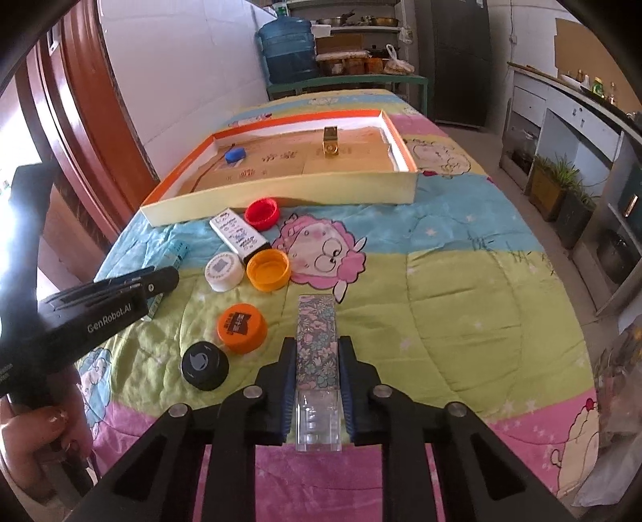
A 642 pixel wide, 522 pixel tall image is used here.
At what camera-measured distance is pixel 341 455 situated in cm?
9.9

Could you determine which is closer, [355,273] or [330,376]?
[330,376]

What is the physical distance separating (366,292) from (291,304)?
0.05 m

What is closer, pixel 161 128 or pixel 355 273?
pixel 355 273

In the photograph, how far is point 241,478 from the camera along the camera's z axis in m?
0.04

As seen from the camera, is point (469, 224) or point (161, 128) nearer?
point (469, 224)

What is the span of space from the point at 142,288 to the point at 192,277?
0.08 metres

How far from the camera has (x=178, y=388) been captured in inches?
5.15

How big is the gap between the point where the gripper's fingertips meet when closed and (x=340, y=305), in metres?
0.04

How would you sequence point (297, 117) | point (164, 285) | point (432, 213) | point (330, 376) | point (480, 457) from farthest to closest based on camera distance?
1. point (297, 117)
2. point (432, 213)
3. point (164, 285)
4. point (330, 376)
5. point (480, 457)

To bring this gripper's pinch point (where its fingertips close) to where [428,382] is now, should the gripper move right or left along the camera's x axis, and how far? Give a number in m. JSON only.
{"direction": "right", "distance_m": 0.058}

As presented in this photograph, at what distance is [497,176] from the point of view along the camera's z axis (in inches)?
44.63

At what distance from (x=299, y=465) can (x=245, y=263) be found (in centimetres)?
14.2

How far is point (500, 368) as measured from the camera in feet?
0.36

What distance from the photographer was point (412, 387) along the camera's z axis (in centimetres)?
11.5

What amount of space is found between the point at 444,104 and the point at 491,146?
56.2 centimetres

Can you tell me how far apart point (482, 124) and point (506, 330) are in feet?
8.34

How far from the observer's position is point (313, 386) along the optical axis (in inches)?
3.99

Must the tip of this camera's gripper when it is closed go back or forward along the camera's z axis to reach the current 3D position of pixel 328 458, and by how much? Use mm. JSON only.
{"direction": "back", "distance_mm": 30}

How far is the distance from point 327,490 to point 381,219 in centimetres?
19.5

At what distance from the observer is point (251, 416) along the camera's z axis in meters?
0.07

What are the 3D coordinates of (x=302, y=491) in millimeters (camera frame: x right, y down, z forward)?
(-8, 105, 89)

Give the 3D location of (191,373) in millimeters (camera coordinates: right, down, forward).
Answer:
(-76, 55, 124)

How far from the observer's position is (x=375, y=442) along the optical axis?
2.36 inches

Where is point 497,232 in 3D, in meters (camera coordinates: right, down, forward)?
(0.158, -0.042, 0.173)

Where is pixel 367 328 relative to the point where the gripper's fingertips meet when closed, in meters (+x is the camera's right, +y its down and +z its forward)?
(0.027, -0.008, 0.012)

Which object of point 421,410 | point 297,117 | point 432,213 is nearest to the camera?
point 421,410
